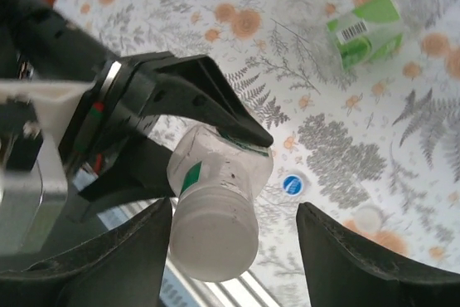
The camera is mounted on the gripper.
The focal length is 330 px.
**Which direction, right or left, gets the barcode label over to the white bottle cap at (214,242)?**
left

**Down or up: in the picture, where is the barcode label compared with the white bottle cap at (214,242)?**
up

**is the white bottle cap at (214,242) closer to the camera than the barcode label or farther? one word please**
closer

